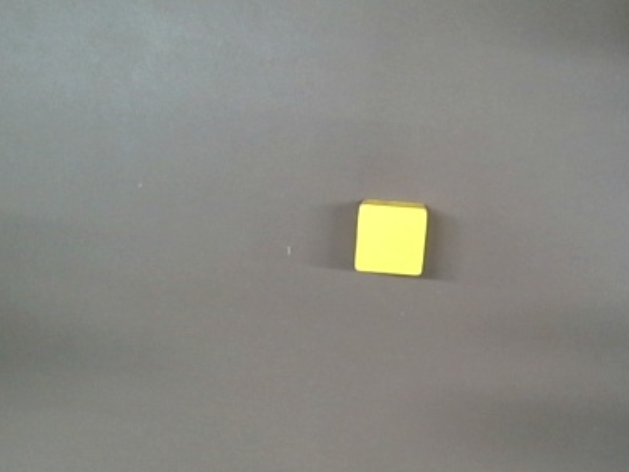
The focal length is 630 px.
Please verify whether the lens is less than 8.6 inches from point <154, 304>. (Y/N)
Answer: N.
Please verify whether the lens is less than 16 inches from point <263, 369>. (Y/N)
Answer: N.
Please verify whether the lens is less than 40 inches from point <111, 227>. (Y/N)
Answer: Y.
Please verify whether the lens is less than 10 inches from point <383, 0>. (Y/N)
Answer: N.
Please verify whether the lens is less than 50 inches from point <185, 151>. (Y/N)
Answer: Y.
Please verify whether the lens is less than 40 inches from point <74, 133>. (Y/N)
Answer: Y.
